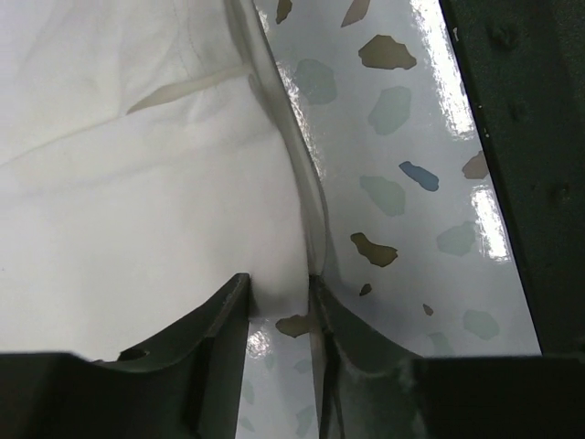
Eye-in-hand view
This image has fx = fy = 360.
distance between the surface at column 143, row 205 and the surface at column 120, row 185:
0.6 inches
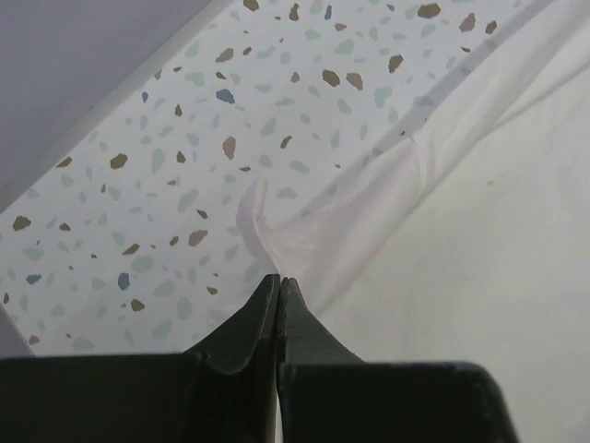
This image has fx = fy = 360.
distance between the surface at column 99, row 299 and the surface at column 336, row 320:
8.7 inches
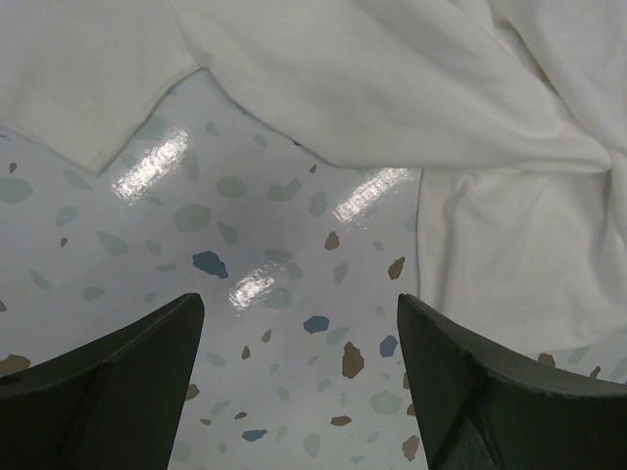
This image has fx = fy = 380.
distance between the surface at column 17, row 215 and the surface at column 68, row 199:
1.0 inches
